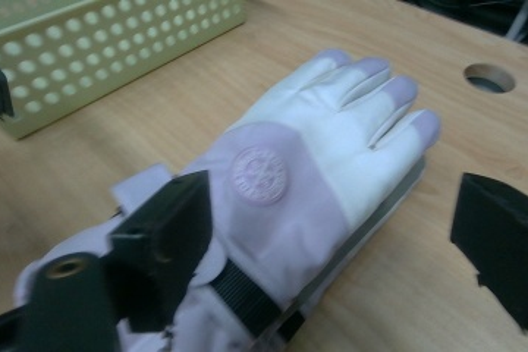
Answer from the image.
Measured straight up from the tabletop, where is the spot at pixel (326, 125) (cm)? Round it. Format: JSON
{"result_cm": 7}
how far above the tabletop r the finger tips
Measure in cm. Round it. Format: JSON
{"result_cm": 11}
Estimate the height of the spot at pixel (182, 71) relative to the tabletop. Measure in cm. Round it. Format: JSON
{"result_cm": 0}
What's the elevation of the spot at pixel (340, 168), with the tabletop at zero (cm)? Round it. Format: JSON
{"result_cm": 7}
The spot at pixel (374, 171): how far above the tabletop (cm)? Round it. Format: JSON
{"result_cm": 7}
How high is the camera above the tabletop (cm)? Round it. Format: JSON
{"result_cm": 20}
